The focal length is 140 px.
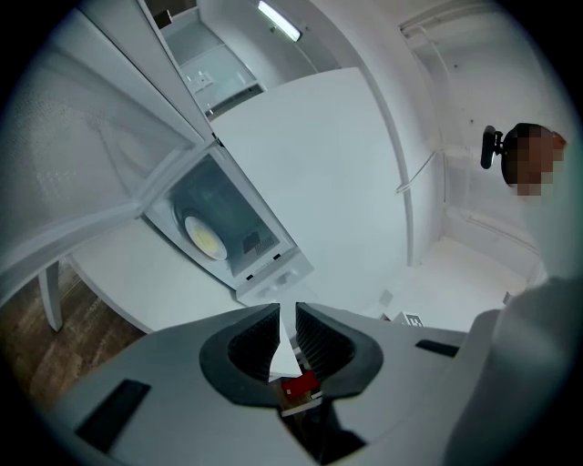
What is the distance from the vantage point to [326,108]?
636mm

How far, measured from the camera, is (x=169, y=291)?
0.22 meters

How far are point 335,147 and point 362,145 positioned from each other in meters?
0.23

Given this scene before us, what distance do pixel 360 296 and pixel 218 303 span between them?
1568mm

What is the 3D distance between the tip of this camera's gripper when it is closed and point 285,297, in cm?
102.2

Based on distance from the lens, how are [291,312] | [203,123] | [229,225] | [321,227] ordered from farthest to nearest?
[291,312]
[321,227]
[229,225]
[203,123]

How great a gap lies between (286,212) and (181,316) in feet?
2.24

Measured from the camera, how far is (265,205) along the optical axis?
325mm

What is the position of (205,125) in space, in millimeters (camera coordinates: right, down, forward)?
(-135, -172, 159)

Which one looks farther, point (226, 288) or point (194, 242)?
point (226, 288)

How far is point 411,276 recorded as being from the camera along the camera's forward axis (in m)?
1.66

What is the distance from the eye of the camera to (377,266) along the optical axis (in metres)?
1.32

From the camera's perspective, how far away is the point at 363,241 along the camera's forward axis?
1.10 m

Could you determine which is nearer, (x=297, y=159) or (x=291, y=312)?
(x=297, y=159)

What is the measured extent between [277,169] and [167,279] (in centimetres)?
67.1

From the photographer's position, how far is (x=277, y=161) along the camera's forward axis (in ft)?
2.22

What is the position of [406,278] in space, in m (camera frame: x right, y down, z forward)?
(1.739, 0.668, 1.683)

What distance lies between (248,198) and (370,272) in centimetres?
145.0

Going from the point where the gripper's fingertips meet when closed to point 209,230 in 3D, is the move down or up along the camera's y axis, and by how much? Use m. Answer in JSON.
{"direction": "up", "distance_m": 0.067}

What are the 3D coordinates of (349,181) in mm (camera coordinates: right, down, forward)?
(387, -362, 856)

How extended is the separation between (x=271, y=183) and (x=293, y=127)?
1.096ft

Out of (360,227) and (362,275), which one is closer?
(360,227)

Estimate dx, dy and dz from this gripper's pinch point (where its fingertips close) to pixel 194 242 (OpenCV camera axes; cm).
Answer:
(-24.7, -3.5, 18.7)

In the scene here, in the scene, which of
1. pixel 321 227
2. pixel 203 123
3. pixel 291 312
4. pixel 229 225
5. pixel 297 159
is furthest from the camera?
pixel 291 312

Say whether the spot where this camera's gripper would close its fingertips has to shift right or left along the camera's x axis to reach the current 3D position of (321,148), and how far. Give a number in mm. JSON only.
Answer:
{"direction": "right", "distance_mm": 162}

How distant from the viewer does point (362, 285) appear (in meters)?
1.35

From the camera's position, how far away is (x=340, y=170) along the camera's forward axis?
31.74 inches
